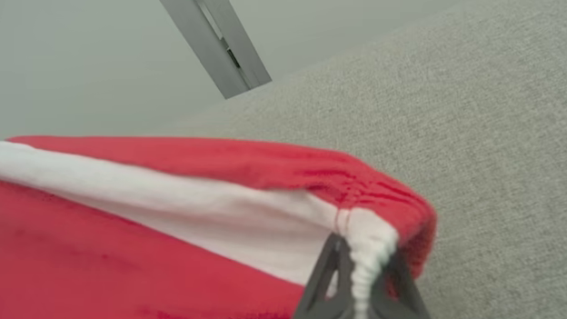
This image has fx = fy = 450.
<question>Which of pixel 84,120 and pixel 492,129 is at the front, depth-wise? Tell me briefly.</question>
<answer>Pixel 492,129.</answer>
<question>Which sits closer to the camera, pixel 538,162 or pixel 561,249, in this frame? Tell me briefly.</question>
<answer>Pixel 561,249, I think.</answer>
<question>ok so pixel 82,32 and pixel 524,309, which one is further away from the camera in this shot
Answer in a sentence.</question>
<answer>Pixel 82,32 lies farther out.</answer>
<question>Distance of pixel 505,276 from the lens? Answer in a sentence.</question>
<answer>It's 5.0in away.</answer>
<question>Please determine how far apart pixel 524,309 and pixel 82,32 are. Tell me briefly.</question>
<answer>Approximately 25.5in.</answer>
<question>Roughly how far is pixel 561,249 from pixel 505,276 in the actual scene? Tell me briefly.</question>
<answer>About 0.8in.</answer>
